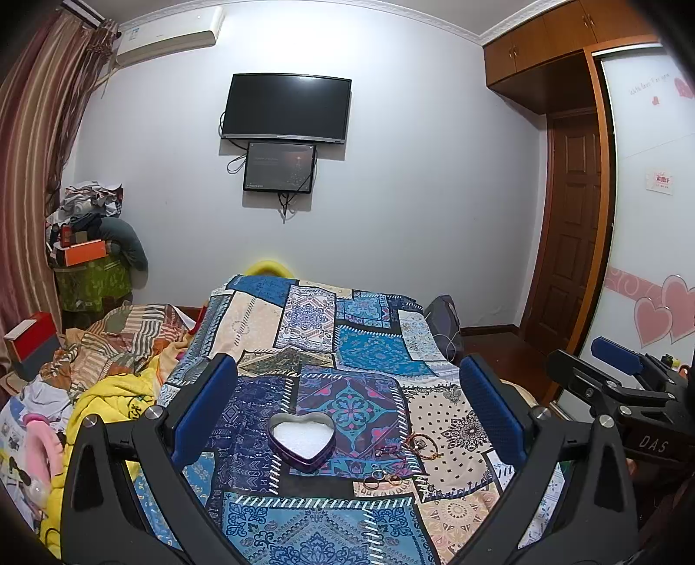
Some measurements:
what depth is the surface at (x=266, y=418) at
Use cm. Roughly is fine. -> about 38 cm
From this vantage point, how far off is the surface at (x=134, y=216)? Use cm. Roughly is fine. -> about 131 cm
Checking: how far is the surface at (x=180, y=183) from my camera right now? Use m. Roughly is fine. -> about 1.34 m
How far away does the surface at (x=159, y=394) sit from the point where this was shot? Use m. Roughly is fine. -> about 0.40 m
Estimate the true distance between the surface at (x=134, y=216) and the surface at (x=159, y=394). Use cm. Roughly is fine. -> about 152 cm
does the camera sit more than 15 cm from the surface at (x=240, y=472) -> yes
